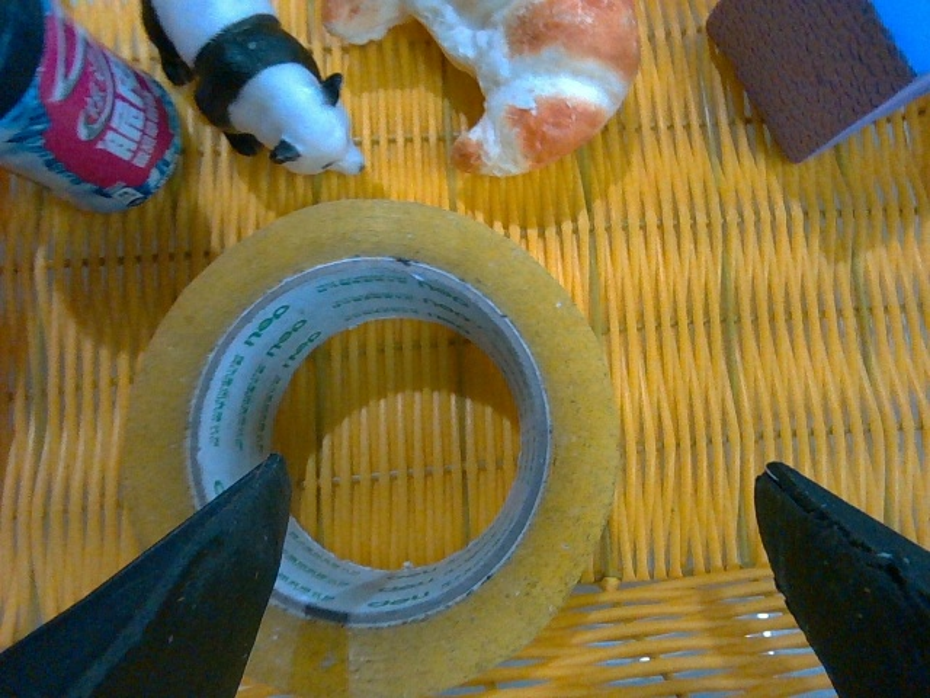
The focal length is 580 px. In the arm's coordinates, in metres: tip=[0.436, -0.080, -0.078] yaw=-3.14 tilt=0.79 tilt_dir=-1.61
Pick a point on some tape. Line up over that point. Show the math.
Tape: at (581, 438)
Where the gripper would land: (475, 491)
Error right in the image ≈ 0.019 m
Error up in the image ≈ 0.010 m
Image right, in the arm's axes = (cos(yaw), sin(yaw)) = (cos(-3.14), sin(-3.14)) = (-1.000, -0.002)
Image up, in the arm's axes = (-sin(yaw), cos(yaw)) = (0.002, -1.000)
Move = error right * image right + error up * image up = 0.019 * (-1.000, -0.002) + 0.010 * (0.002, -1.000) = (-0.019, -0.010) m
New position = tip + move = (0.436, -0.080) + (-0.019, -0.010) = (0.417, -0.090) m
Length of the move = sqrt((-0.019)^2 + (-0.010)^2) = 0.021 m
Lined up before the move (within 0.02 m)? 0.021 >= 0.02, so no
